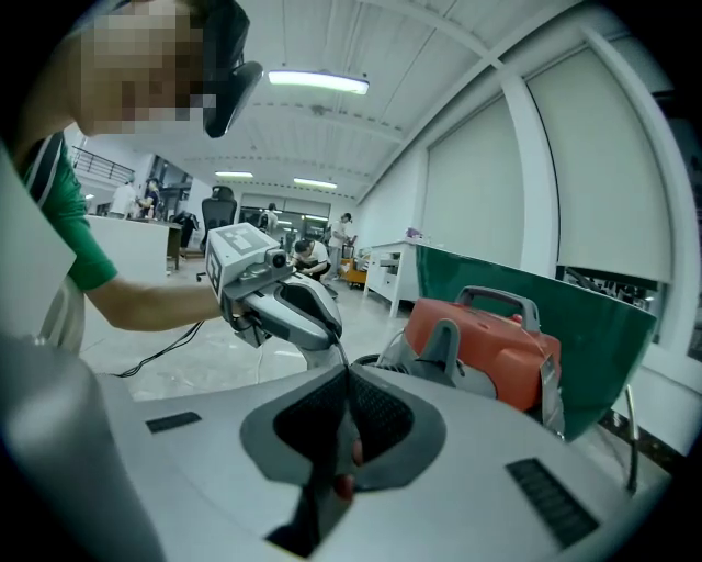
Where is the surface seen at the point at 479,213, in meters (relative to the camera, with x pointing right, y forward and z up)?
(1.259, 1.291, 0.685)

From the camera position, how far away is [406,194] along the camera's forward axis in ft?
8.005

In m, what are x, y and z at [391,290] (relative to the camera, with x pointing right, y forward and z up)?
(0.426, 1.664, -0.059)

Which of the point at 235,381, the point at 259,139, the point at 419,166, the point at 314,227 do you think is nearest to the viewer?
the point at 235,381

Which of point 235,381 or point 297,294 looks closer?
point 297,294

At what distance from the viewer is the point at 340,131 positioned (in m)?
2.388

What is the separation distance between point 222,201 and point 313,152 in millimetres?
2727

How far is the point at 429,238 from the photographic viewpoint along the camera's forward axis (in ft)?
5.680

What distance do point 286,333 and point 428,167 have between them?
9.797 ft

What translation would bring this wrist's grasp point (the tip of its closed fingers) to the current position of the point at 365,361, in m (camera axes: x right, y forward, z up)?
(0.084, 0.627, -0.307)

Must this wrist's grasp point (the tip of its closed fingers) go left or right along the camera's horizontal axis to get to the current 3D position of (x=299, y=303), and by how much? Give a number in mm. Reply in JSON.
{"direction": "left", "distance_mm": 57}

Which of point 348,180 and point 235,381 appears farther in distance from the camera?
point 348,180

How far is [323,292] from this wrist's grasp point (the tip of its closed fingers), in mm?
112

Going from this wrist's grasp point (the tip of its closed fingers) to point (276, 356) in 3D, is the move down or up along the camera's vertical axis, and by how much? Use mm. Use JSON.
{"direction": "down", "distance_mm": 274}

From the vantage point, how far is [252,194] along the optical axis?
4.511 meters

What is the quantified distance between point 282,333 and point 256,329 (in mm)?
68

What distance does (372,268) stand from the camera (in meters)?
2.235

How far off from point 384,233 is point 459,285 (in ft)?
9.178

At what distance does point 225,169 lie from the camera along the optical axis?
11.365 feet

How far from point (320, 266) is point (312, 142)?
2.785 meters

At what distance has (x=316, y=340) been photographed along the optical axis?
0.151m

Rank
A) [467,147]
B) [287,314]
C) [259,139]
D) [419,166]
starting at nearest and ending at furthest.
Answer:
[287,314]
[467,147]
[419,166]
[259,139]

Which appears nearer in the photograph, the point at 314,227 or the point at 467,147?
the point at 467,147

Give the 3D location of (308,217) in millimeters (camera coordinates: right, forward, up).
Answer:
(-1242, 4840, 2050)

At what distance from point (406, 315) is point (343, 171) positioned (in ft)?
13.317

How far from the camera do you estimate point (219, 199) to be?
1432 mm

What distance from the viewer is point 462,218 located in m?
1.516
